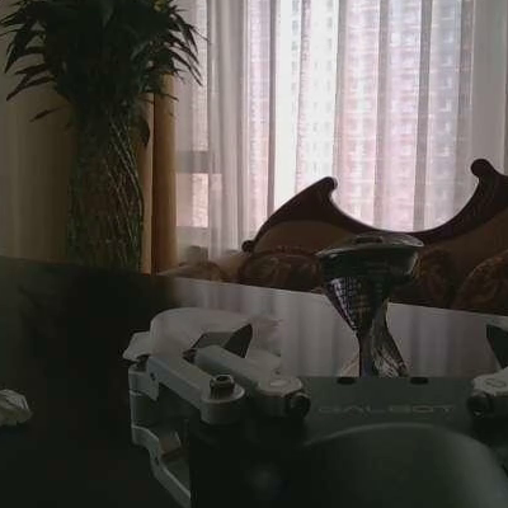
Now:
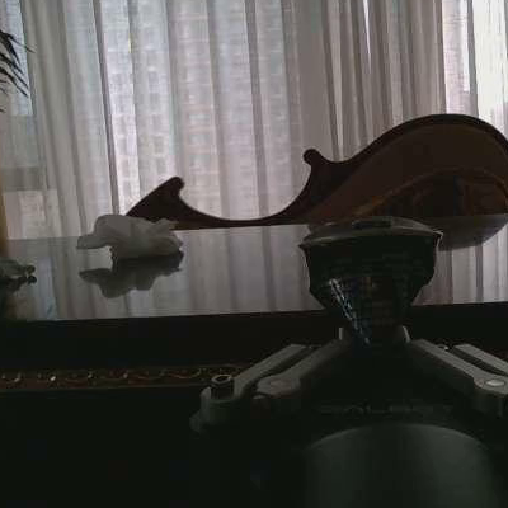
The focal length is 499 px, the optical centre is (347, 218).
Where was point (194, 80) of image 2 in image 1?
[360, 73]
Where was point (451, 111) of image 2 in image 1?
out of view
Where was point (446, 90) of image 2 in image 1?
out of view
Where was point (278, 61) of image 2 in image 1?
[453, 54]
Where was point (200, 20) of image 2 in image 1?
[372, 9]
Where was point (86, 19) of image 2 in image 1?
[263, 9]
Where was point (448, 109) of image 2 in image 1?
out of view
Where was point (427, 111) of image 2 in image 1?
out of view
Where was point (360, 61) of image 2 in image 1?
out of view
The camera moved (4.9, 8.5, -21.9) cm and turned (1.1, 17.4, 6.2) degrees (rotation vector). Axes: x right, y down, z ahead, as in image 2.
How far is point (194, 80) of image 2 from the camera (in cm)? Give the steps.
Same point in image 1: (360, 73)
Lens distortion: small
Without the rotation = (360, 73) rotated by (-1.1, -17.4, -6.2) degrees = (189, 85)
Shift in x = 189 - 194 = -5 px, too small to triangulate
Estimated depth ~ 249.0 cm
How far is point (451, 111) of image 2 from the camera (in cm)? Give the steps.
Same point in image 1: out of view, so can't triangulate
Estimated depth ~ 250.1 cm
